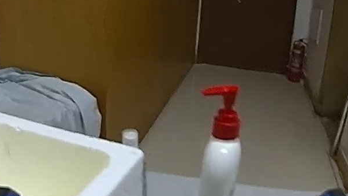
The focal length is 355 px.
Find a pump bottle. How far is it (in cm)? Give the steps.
Pixel: (217, 176)
Edges: (201, 170), (238, 172)
Size in the image = √((238 − 201)² + (172 − 170)²) = 37 px
True size ≈ 3.7 cm
Depth = focal length × true size ÷ size in the image = 355 × 3.7 ÷ 37 = 35.5 cm
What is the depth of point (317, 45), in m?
2.974
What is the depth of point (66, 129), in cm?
131.0
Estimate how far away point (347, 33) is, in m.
2.460
